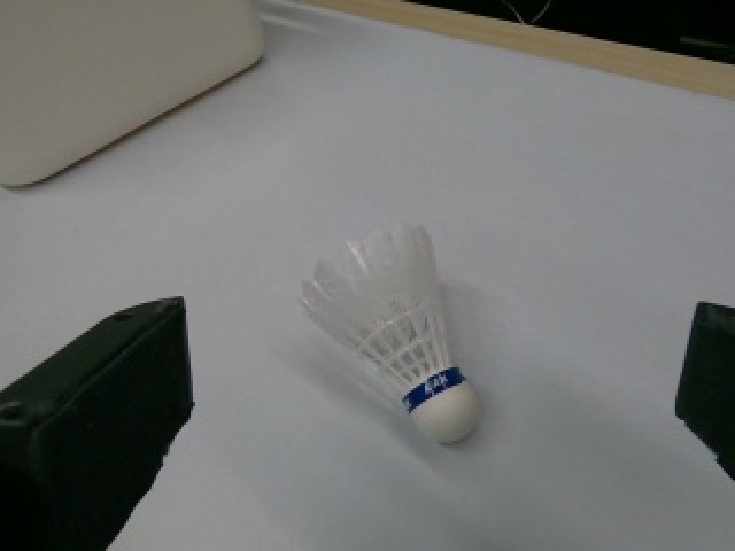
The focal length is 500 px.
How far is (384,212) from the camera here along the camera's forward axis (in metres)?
0.28

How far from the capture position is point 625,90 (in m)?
0.34

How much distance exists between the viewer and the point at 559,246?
0.25 m

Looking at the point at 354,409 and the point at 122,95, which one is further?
the point at 122,95

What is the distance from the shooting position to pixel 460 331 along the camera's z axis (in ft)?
0.73

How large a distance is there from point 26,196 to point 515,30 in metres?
0.41

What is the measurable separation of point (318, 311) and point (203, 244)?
12.0 centimetres

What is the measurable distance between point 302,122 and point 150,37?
11.9 cm

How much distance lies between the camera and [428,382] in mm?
181

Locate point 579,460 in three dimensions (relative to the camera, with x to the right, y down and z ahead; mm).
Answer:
(76, 66, 176)

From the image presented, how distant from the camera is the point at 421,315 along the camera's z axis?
0.19 m

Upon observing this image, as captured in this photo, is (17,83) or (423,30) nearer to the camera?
(17,83)

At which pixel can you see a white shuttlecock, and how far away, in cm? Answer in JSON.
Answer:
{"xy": [396, 320], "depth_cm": 18.7}

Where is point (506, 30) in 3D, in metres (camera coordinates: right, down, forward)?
(0.123, -0.217, 0.437)

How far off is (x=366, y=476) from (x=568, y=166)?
210mm

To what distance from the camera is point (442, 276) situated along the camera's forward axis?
24.5cm

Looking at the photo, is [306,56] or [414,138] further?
[306,56]

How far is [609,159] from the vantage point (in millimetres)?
288
